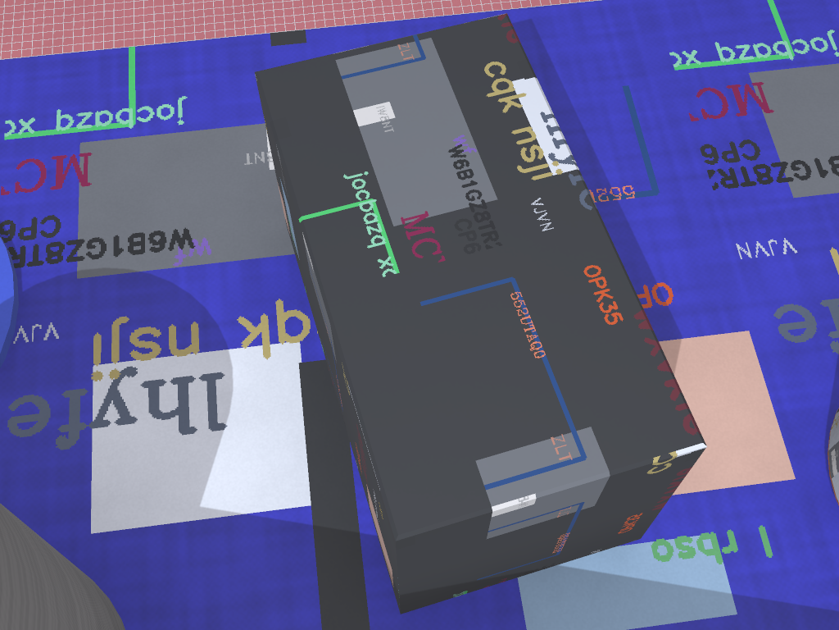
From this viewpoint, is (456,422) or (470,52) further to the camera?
(470,52)

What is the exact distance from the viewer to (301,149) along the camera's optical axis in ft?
0.807

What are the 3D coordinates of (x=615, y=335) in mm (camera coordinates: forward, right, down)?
(223, 43, 4)

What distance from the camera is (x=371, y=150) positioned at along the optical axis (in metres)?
0.246

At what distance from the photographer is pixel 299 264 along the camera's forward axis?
11.93 inches

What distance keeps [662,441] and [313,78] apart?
0.402 ft

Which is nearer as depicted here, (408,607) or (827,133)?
(408,607)

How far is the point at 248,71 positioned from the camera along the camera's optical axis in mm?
350

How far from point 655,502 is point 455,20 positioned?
19.4cm

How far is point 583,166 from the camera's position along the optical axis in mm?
333

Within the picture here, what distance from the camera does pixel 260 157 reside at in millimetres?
334

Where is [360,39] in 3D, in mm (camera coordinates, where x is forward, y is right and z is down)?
(357, -20, -96)

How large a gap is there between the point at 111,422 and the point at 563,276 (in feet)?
0.460

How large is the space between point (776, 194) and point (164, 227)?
0.194 metres

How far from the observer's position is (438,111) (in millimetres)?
251

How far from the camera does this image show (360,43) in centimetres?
35.6

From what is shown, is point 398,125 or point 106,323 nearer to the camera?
point 398,125
